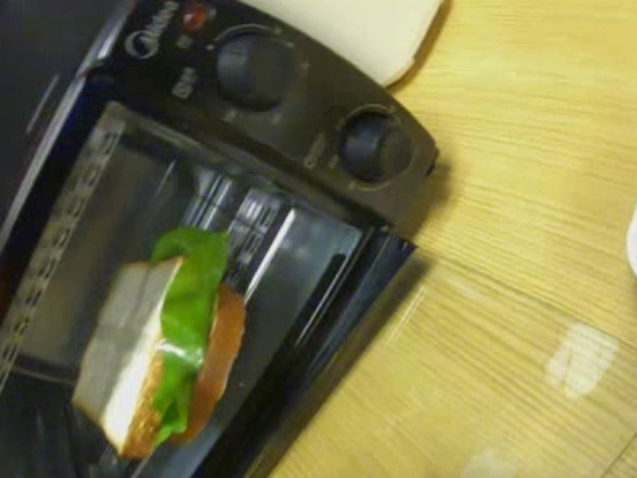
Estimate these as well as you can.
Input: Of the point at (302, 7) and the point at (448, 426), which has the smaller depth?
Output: the point at (448, 426)
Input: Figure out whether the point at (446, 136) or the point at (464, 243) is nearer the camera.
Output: the point at (464, 243)
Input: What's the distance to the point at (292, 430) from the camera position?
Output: roughly 28.4 cm
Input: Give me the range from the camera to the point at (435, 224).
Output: roughly 28.8 cm
